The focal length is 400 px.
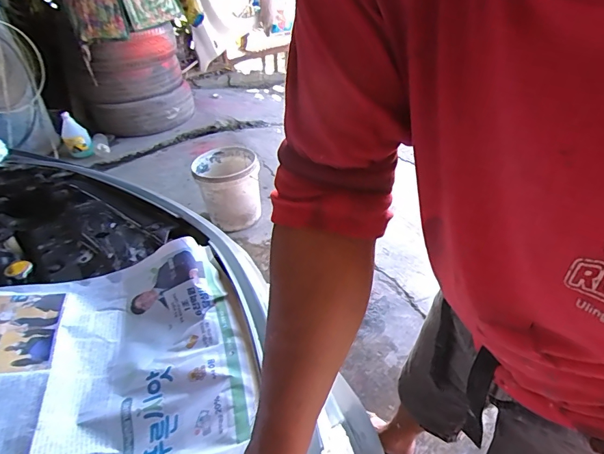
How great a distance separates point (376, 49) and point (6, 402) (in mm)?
566

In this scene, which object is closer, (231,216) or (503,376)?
(503,376)

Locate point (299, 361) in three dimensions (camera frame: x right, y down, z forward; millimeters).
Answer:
(-2, 103, 308)

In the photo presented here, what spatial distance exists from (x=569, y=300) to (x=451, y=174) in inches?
4.07

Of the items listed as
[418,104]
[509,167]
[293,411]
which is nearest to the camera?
[509,167]

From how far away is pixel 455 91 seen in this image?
222 millimetres

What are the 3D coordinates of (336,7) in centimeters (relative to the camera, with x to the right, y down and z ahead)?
(2.2, -14.0, 25.0)

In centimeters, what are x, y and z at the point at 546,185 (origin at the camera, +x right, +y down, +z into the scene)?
(12.3, -2.1, 19.4)

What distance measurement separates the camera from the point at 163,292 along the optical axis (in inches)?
25.36

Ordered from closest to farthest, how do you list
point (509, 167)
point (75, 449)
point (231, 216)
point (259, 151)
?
point (509, 167), point (75, 449), point (231, 216), point (259, 151)

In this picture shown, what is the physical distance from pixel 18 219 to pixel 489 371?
991mm

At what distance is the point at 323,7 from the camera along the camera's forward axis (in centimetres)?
25.7

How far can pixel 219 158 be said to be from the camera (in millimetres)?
1952

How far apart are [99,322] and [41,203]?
442 millimetres

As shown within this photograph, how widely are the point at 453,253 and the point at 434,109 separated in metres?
0.12

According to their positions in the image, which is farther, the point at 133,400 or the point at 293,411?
the point at 133,400

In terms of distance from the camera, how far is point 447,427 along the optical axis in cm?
74.4

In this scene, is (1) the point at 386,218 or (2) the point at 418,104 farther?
(1) the point at 386,218

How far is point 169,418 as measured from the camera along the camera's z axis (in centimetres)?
50.5

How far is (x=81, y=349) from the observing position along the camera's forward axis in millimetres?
584

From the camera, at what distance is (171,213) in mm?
821

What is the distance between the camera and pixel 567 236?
0.20 m

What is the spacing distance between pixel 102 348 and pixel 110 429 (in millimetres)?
132
